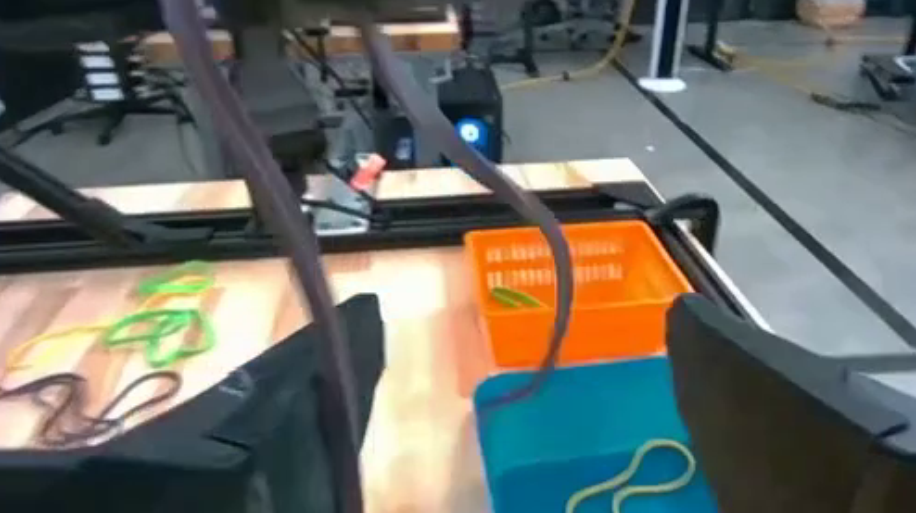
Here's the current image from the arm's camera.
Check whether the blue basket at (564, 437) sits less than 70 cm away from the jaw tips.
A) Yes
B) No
A)

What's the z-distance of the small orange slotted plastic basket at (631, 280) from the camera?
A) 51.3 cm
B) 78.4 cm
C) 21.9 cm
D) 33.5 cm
A)

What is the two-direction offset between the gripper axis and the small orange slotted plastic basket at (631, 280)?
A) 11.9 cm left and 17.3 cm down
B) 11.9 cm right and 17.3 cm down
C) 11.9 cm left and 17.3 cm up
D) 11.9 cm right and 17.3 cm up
B)

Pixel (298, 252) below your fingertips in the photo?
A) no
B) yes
A)

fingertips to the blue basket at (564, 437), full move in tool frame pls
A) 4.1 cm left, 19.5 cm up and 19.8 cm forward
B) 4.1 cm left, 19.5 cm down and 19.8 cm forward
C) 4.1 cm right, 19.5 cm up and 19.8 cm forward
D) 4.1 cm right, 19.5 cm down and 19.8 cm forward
D)

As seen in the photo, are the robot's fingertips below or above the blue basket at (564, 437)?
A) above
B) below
A)

